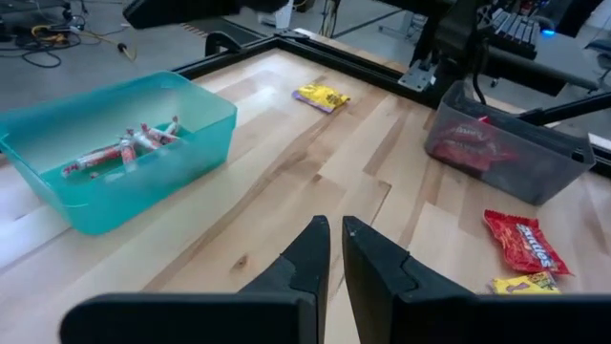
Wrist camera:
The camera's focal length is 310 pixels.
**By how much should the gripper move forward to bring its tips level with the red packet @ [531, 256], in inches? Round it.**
Around 7 in to go.

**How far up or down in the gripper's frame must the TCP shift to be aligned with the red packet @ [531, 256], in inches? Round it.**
It's 6 in down.

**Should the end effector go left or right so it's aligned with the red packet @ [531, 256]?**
Easy: right.

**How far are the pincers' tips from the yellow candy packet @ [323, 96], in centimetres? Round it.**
About 43 cm straight-line.

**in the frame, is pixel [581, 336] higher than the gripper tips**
No.

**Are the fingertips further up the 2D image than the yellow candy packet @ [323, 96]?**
No.

